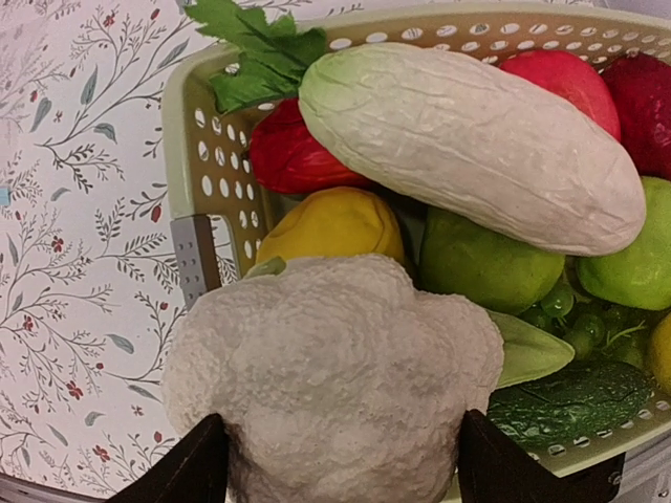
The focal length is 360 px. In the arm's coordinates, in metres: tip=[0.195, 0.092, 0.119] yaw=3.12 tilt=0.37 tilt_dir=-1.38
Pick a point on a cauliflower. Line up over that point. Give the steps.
Cauliflower: pixel (330, 367)
Spot straight below the gripper: (341, 432)
Offset right in the image ≈ -0.002 m
Offset up in the image ≈ 0.026 m
Image right, in the arm's axes = (cos(yaw), sin(yaw)) = (cos(3.12), sin(3.12)) = (-1.000, 0.022)
Image up, in the arm's axes = (-sin(yaw), cos(yaw)) = (-0.022, -1.000)
Move = offset right · image right + offset up · image up = -0.002 · (-1.000, 0.022) + 0.026 · (-0.022, -1.000) = (0.001, -0.026) m
New position = tip + move = (0.195, 0.092) + (0.001, -0.026) = (0.196, 0.066) m
Length of the move = √(0.001² + (-0.026)²) = 0.026 m
Already lined up (within 0.02 m)? 0.026 ≥ 0.02, so no
